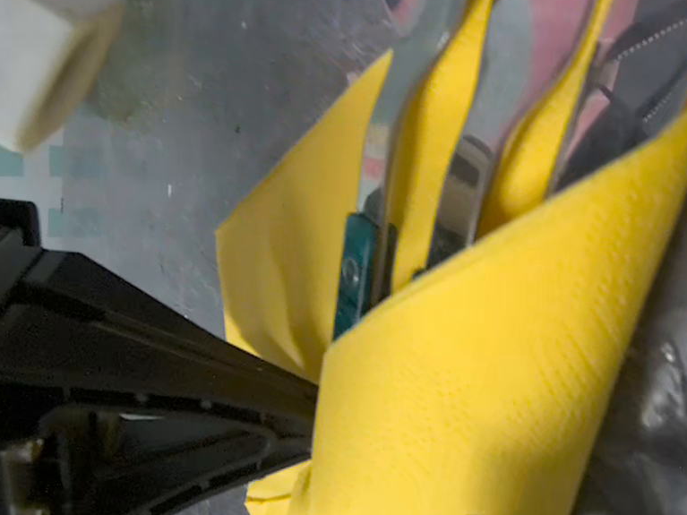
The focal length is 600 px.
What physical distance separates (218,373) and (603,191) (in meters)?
0.113

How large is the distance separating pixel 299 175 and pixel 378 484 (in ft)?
0.290

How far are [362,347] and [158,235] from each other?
0.215 meters

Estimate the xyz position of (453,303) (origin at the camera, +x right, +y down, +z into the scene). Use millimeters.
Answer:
(20, 7, 104)

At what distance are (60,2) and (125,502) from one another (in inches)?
4.54

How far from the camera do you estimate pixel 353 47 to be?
0.158 metres

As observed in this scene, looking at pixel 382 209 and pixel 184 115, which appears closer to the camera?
pixel 382 209

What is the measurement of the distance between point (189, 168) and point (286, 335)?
0.368 feet

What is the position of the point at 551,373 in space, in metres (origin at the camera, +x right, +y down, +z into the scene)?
(0.033, 0.017, 0.091)

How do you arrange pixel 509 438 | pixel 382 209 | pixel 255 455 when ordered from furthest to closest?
1. pixel 255 455
2. pixel 382 209
3. pixel 509 438

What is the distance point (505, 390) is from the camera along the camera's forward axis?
0.321 feet

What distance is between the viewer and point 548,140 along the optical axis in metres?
0.098

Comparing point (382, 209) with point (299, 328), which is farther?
point (299, 328)

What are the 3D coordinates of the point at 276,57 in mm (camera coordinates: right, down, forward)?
(-20, -60, 197)

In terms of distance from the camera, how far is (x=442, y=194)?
11.7cm

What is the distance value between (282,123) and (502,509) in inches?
5.18

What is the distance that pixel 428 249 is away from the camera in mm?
129

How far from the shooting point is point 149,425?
191 millimetres

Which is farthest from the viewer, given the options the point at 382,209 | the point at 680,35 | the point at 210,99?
the point at 210,99

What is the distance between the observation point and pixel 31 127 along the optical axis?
12.3 centimetres

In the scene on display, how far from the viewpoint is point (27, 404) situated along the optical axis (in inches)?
5.81

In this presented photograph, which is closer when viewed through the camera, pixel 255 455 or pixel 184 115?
pixel 255 455

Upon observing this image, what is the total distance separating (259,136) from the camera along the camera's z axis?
212 millimetres
